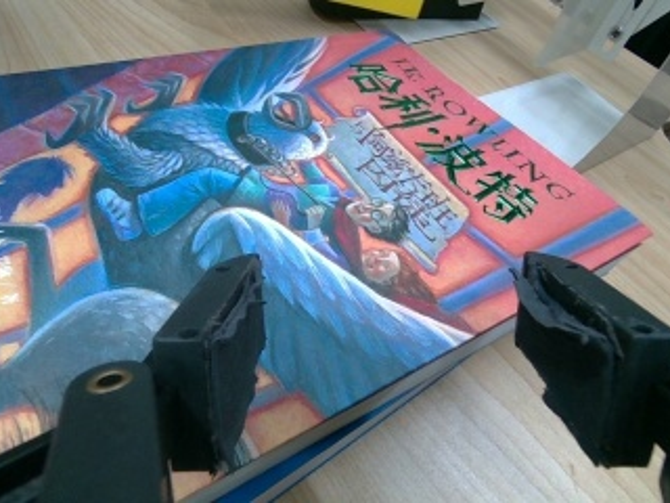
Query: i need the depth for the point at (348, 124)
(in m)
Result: Roughly 0.187 m.
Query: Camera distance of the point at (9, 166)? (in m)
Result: Roughly 0.145 m.
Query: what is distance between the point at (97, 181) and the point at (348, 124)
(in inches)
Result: Roughly 3.8 in.
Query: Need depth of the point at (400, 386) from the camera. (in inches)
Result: Roughly 5.0 in.
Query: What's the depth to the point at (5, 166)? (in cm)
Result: Roughly 14.5 cm.
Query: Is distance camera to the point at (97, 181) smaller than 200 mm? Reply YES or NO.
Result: YES.
